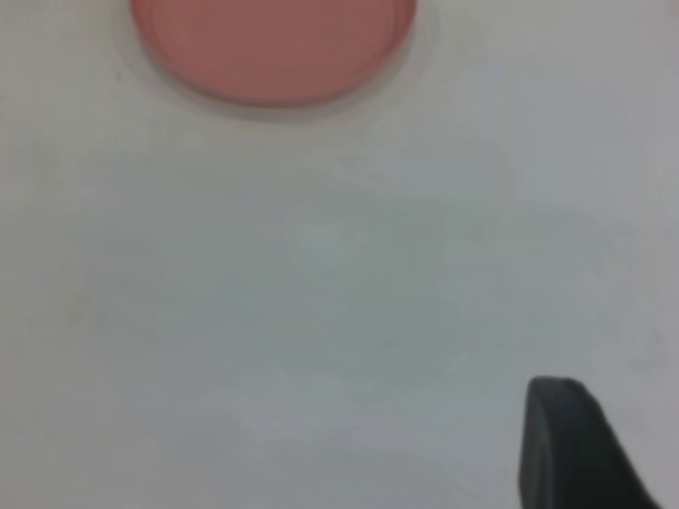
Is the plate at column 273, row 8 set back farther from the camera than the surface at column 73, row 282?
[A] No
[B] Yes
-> [B]
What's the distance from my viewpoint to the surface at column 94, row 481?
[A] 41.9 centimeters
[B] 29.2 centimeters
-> [A]
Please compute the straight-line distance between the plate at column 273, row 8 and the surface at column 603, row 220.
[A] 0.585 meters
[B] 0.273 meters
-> [B]
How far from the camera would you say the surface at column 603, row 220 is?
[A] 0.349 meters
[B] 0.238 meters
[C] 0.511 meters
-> [C]
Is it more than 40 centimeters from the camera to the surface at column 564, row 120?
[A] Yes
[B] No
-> [A]
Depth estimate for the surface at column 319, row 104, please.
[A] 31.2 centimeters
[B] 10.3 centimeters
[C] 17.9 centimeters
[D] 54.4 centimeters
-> [D]
